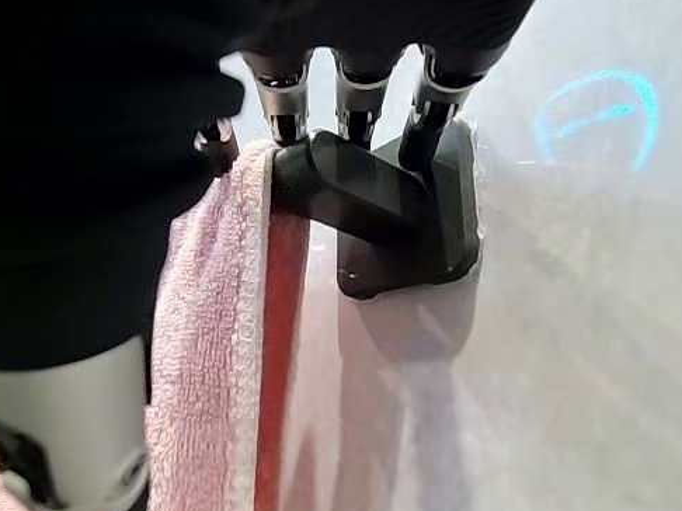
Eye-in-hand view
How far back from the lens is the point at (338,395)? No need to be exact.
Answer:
18 cm
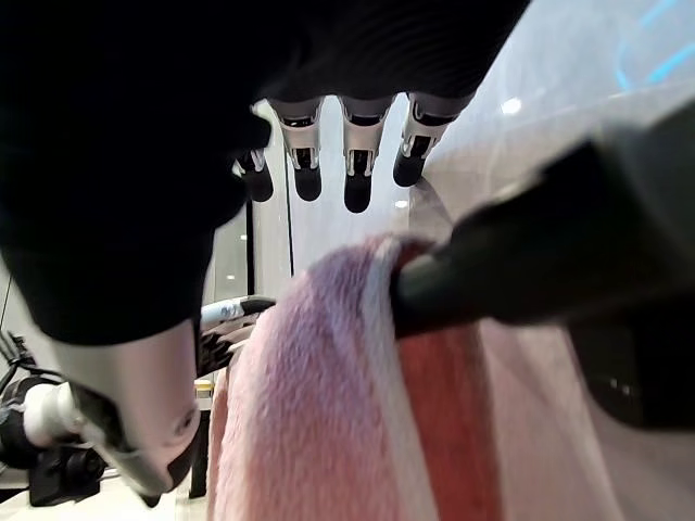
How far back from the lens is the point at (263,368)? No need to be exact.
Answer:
8 cm
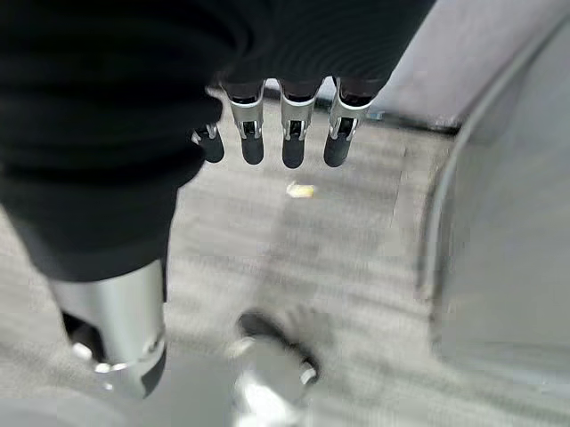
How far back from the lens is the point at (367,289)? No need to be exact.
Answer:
57 cm
